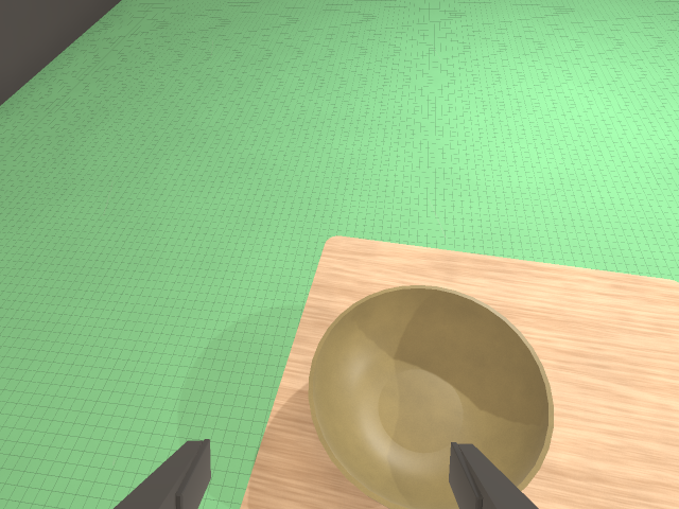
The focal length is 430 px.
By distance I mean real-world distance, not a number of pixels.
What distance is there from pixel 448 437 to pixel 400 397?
0.140 feet

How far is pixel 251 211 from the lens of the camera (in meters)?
0.467

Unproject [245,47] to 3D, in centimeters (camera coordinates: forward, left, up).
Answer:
(72.0, 15.6, 34.5)

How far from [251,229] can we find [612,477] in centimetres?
36.1

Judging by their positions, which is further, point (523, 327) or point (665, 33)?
point (665, 33)

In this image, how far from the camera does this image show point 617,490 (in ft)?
0.926

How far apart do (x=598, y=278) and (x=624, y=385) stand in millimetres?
102

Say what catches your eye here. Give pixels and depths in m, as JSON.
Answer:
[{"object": "bowl", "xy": [427, 395], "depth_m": 0.325}]

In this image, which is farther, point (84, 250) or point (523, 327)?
point (84, 250)

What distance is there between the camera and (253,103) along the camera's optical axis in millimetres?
607

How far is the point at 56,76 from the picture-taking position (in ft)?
2.247

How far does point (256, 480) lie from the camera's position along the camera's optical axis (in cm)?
29.6

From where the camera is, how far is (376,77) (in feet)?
2.086

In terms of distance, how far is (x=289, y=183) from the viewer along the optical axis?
1.617 feet

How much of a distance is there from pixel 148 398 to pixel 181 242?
163mm

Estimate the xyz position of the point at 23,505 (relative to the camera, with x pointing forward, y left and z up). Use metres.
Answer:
(0.293, 0.214, -0.170)

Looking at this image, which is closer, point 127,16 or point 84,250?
point 84,250

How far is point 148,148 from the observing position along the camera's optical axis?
0.549m
